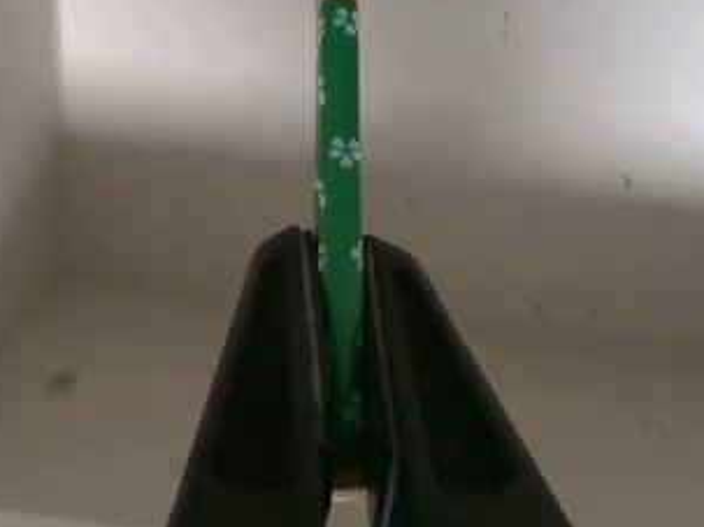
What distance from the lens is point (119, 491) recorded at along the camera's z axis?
0.650 feet

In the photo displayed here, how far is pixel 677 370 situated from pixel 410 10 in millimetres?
168

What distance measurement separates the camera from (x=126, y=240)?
28.6cm

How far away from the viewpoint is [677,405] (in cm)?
27.9

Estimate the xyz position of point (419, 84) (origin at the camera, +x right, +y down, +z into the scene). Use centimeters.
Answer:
(2.2, -6.1, 26.2)

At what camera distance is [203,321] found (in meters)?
0.279

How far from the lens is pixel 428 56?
258mm

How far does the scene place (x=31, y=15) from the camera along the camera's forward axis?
22.9 cm

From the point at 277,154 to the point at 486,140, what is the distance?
2.89 inches

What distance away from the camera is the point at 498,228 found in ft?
0.943

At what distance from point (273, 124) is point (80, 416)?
0.119 meters

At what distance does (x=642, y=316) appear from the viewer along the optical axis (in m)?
0.304

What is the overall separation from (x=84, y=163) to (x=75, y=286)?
48 millimetres

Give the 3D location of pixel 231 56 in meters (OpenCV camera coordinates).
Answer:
(-0.041, -0.070, 0.257)
